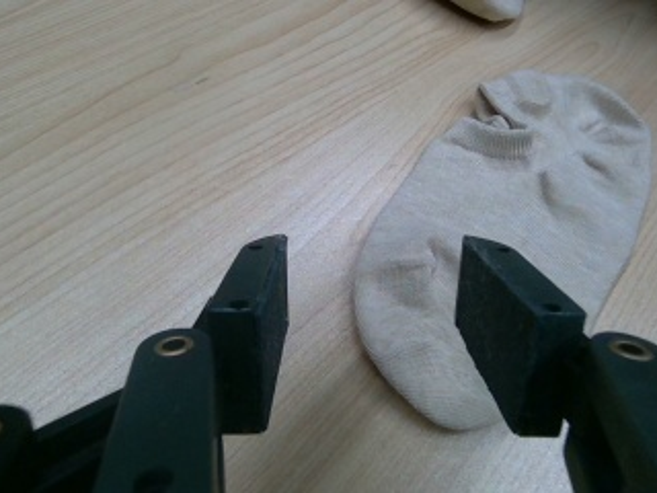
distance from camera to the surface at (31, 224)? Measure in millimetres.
~157 mm
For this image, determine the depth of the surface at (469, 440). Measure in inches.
~5.1 in
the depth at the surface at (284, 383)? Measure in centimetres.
~13.5 cm
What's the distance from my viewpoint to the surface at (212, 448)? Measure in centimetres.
~4.9 cm
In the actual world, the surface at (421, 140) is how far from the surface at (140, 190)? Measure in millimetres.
~119 mm
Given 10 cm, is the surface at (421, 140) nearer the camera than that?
no
